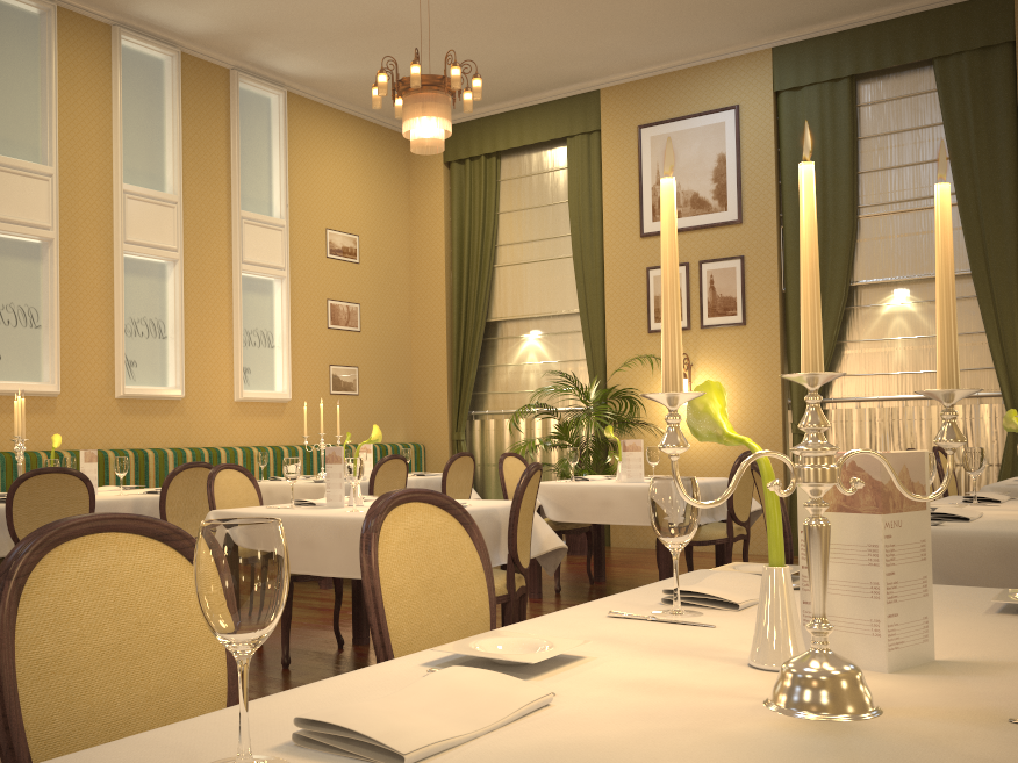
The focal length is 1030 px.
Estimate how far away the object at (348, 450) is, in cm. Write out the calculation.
Opposite edges: (346, 433), (350, 474)
Physical size ≈ 34.2 cm
Apparent size = √((350 − 346)² + (474 − 433)²) = 41 px
Distance = focal length × physical size ÷ apparent size = 1030 × 34.2 ÷ 41 = 859.2 cm
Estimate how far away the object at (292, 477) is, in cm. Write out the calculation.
Opposite edges: (291, 456), (291, 505)
Physical size ≈ 22.6 cm
Apparent size = 505 − 456 = 49 px
Distance = focal length × physical size ÷ apparent size = 1030 × 22.6 ÷ 49 = 475.1 cm
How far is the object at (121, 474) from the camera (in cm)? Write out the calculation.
Opposite edges: (122, 456), (122, 492)
Physical size ≈ 21.8 cm
Apparent size = 492 − 456 = 36 px
Distance = focal length × physical size ÷ apparent size = 1030 × 21.8 ÷ 36 = 623.7 cm
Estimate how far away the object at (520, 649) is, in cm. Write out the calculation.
Opposite edges: (437, 649), (584, 644)
Physical size ≈ 19.8 cm
Apparent size = √((584 − 437)² + (649 − 644)²) = 147 px
Distance = focal length × physical size ÷ apparent size = 1030 × 19.8 ÷ 147 = 138.7 cm
